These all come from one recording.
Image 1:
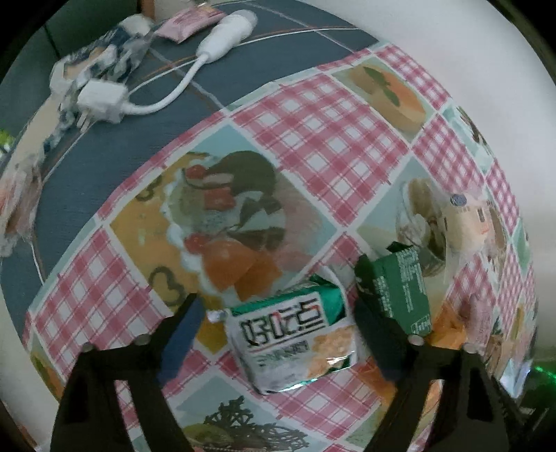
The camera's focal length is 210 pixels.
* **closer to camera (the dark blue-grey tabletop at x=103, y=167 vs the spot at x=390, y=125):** The dark blue-grey tabletop at x=103, y=167.
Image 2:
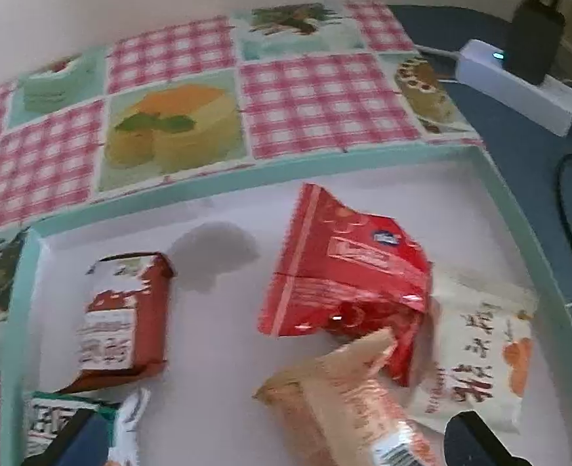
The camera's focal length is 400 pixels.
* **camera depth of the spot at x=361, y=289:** 164 millimetres.
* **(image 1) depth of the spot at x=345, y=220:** 144 millimetres.
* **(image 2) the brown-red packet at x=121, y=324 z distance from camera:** 181 millimetres.
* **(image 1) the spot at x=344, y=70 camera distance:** 183 millimetres.
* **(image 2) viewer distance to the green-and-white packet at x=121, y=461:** 141 millimetres.
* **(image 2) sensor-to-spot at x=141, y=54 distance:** 354 millimetres.
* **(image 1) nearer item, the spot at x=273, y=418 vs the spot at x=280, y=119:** The spot at x=273, y=418.
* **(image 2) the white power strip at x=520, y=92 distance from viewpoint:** 292 millimetres.
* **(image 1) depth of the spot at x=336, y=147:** 155 millimetres.
